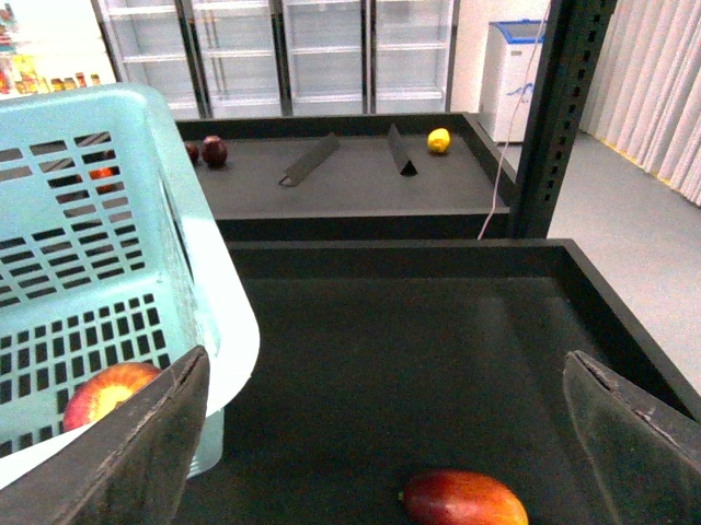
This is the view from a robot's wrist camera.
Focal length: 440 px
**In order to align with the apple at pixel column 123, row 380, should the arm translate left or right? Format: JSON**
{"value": "left"}

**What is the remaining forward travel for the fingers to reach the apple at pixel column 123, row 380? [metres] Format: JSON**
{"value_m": 0.142}

